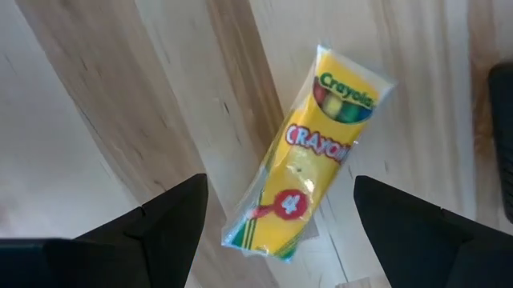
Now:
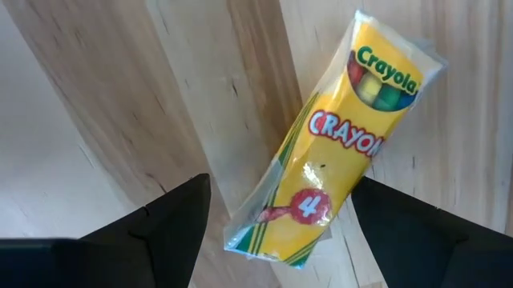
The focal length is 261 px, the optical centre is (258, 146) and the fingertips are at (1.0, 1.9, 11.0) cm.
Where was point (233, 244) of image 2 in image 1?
[228, 240]
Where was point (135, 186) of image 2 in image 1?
[145, 192]
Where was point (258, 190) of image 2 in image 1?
[249, 193]
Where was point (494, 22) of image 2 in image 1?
[440, 44]
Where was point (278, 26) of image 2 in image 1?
[259, 55]
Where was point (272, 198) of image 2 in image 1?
[259, 198]
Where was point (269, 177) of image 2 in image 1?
[258, 182]
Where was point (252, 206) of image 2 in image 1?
[244, 207]
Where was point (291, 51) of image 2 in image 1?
[272, 75]
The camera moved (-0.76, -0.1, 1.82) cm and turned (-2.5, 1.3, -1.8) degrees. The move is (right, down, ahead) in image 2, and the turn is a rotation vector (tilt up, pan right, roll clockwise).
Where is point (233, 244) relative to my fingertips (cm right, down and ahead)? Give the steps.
Same point in image 1: (228, 240)
Lens distortion: small
Corrected for the turn = (228, 240) rotated by (2.5, -1.3, 1.8) degrees = (220, 227)
Disparity in y = 227 - 244 = -17 px
Pixels from centre = 227 - 146 = 81 px
Depth = (focal length * move down - pixels from centre * move ahead) / disparity = (261 * (-0.1) - 81 * 1.82) / (-17) = (-26.1 - 147.42) / (-17) = -173.52 / (-17) = 10.2 cm
Right of the camera = (x - centre x) * depth / focal length = (233 - 258) * 10.2 / 261 = -1.0 cm
Down from the camera = (y - centre y) * depth / focal length = (244 - 146) * 10.2 / 261 = 3.8 cm
From the fingertips = (right, down, depth) - fingertips = (-1.0, 3.8, 10.2) - (1.0, 1.9, 11.0) = (-2.0, 1.9, -0.8) cm
Between the fingers? maybe
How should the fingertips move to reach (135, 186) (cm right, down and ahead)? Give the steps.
Same point in image 1: (145, 192)
Lens distortion: small
Corrected for the turn = (145, 192) rotated by (2.5, -1.3, 1.8) degrees = (137, 177)
Disparity in y = 177 - 186 = -9 px, too small to triangulate
Depth ~ 11.3 cm
Right of the camera = (x - centre x) * depth / focal length = (135 - 258) * 11.3 / 261 = -5.3 cm
Down from the camera = (y - centre y) * depth / focal length = (186 - 146) * 11.3 / 261 = 1.7 cm
From the fingertips = (right, down, depth) - fingertips = (-5.3, 1.7, 11.3) - (1.0, 1.9, 11.0) = (-6.3, -0.2, 0.3) cm
Between the fingers? no
